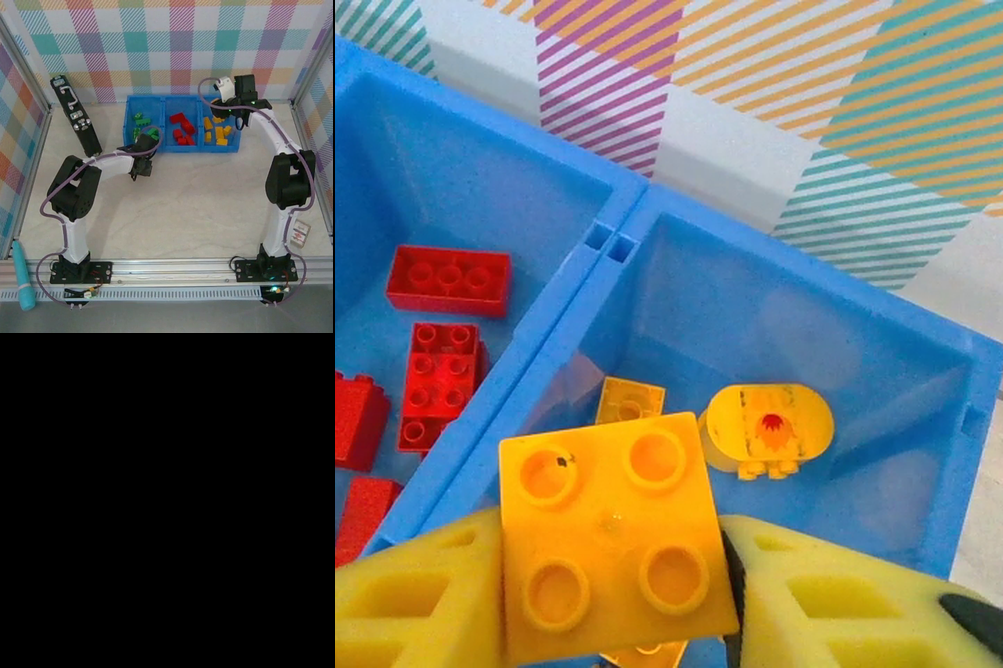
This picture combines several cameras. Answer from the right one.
**Where do I need to move, side to side and up and down, to be pointing at the yellow brick at (615,535) in millimetres?**
left 1, then up 10

